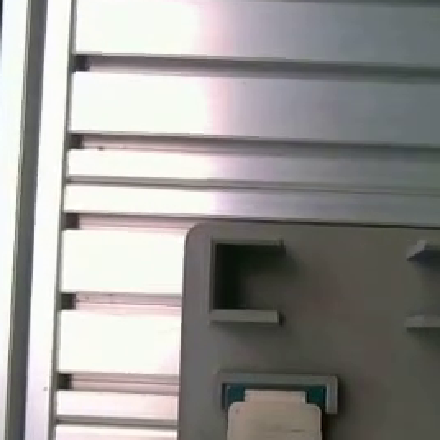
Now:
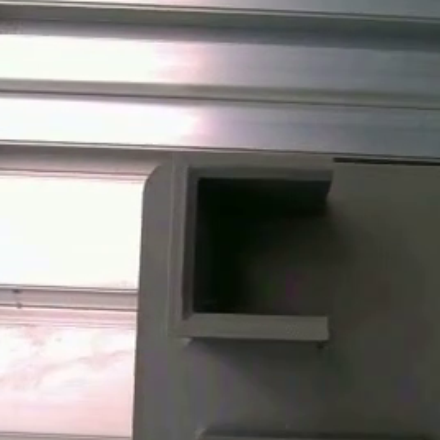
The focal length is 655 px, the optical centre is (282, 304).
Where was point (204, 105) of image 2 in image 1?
[217, 191]
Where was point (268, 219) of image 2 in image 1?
[252, 256]
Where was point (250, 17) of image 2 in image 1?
[242, 140]
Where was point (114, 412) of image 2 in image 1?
[169, 361]
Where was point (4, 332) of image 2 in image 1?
[107, 318]
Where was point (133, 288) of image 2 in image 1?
[179, 294]
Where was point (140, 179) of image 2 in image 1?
[182, 232]
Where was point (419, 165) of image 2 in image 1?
[338, 223]
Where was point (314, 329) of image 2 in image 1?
[272, 317]
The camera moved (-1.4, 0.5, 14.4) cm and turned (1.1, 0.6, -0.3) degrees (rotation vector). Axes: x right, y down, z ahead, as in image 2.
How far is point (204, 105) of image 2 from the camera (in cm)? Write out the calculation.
Match in image 1: (217, 191)
Lens distortion: small
Corrected for the turn = (217, 191) rotated by (-1.1, -0.6, 0.3) degrees = (211, 203)
Shift in y = 203 - 105 = 98 px
Pixels from centre = 203 - 304 = -101 px
Depth = (focal length * move down - pixels from centre * move ahead) / shift = (655 * 0.5 - (-101) * 14.4) / 98 = (327.5 - (-1454.4)) / 98 = 1781.9 / 98 = 18.2 cm
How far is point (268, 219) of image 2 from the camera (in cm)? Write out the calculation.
Match in image 1: (252, 256)
Lens distortion: small
Corrected for the turn = (252, 256) rotated by (-1.1, -0.6, 0.3) degrees = (245, 268)
Shift in y = 268 - 219 = 49 px
Pixels from centre = 268 - 304 = -36 px
Depth = (focal length * move down - pixels from centre * move ahead) / shift = (655 * 0.5 - (-36) * 14.4) / 49 = (327.5 - (-518.4)) / 49 = 845.9 / 49 = 17.3 cm
